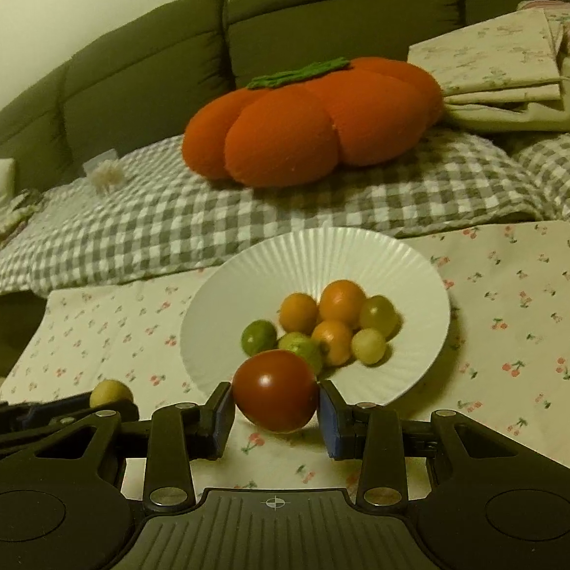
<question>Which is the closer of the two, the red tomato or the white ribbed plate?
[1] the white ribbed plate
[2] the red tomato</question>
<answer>[2]</answer>
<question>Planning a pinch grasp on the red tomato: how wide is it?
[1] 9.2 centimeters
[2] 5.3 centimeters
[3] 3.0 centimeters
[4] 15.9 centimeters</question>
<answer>[3]</answer>
